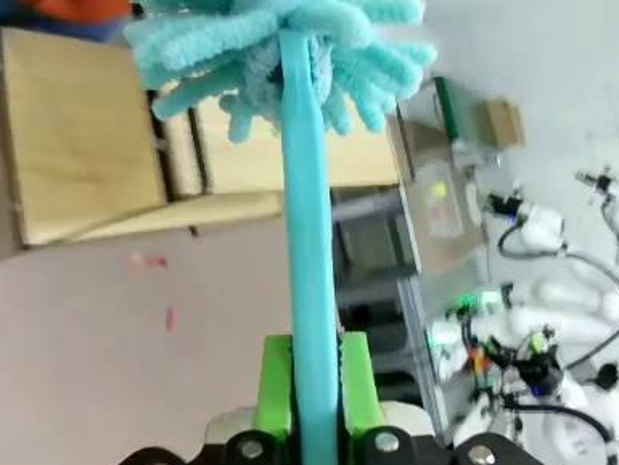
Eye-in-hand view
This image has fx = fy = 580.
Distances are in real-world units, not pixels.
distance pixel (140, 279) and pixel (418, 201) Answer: ~147.7cm
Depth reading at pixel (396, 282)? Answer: ~210.5cm
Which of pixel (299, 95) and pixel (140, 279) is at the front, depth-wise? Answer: pixel (299, 95)
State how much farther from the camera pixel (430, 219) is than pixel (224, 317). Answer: ~123.9cm
